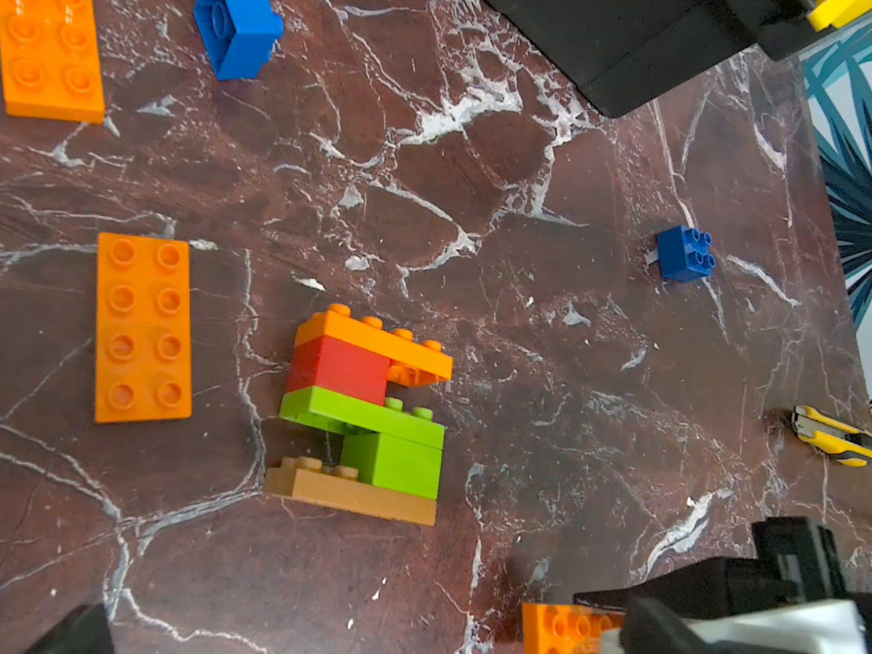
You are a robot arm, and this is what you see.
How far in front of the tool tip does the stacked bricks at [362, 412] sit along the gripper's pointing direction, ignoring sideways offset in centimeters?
10.8 cm

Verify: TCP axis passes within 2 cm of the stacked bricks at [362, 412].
nope

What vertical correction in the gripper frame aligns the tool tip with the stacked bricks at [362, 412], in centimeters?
down by 3.4 cm

